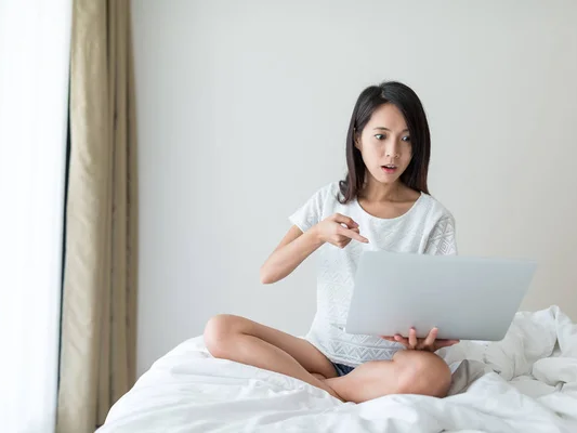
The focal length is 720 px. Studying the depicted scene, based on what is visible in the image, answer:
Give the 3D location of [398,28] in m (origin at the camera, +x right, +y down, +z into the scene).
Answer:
(0.47, -0.81, 3.11)

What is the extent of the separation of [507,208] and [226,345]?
73.3 inches

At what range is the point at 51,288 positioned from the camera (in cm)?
252

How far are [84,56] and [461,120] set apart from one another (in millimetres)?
1585

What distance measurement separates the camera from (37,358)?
2.43 meters

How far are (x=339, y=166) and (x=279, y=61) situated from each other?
0.52m

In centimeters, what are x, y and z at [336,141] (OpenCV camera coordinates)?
(21, -33, 313)

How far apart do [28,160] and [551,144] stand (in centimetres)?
215

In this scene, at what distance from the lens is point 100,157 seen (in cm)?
264

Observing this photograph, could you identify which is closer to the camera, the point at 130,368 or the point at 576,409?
the point at 576,409

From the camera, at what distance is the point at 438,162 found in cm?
315

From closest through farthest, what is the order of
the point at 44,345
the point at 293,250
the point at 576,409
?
the point at 576,409
the point at 293,250
the point at 44,345

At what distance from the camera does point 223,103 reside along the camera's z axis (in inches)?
123

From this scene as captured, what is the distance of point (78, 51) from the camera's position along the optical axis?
2583 millimetres

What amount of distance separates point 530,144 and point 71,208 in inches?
76.0

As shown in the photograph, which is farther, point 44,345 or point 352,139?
point 44,345

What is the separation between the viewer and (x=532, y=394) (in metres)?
1.63

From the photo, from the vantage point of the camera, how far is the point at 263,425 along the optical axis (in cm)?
127

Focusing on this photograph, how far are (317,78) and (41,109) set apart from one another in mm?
1207

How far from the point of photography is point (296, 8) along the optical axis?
3.11 metres

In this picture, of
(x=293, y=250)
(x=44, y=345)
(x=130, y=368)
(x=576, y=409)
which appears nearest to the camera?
(x=576, y=409)

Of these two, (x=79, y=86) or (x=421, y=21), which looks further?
(x=421, y=21)

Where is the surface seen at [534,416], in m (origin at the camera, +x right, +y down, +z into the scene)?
(0.45, 0.37, 1.33)
